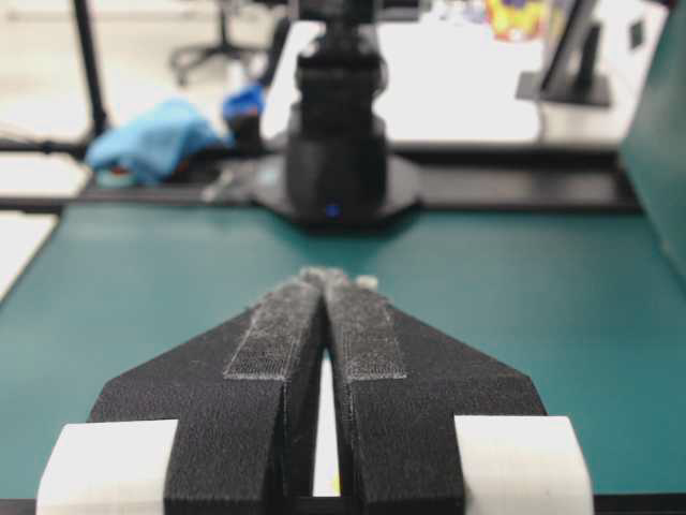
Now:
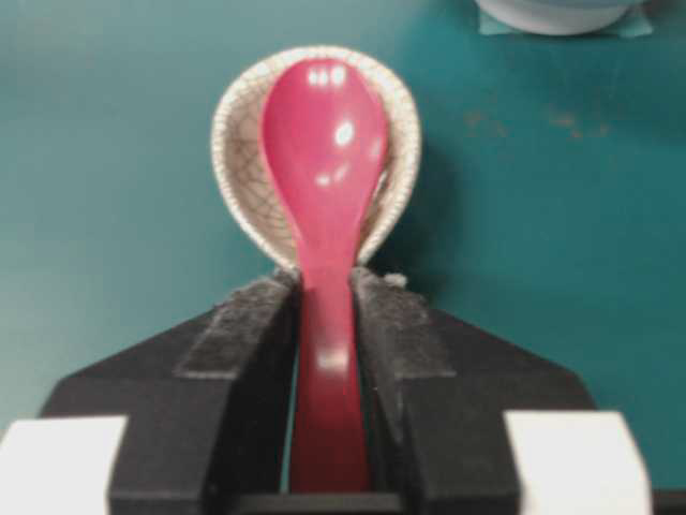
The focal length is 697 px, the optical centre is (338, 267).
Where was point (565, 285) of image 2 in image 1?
out of view
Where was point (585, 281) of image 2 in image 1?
out of view
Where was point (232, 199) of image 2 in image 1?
out of view
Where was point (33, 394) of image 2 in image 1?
out of view
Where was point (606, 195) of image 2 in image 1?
out of view
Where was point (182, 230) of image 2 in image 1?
out of view
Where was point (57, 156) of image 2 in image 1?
out of view
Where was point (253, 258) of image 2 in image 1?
out of view
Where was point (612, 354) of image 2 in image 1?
out of view
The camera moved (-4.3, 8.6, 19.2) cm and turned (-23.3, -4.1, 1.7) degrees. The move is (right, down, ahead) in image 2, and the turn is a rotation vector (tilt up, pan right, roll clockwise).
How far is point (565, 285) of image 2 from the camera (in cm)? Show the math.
In image 1: out of view, so can't triangulate
Estimated depth ≈ 20.8 cm
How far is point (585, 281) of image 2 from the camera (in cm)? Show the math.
In image 1: out of view, so can't triangulate
Estimated depth ≈ 20.8 cm
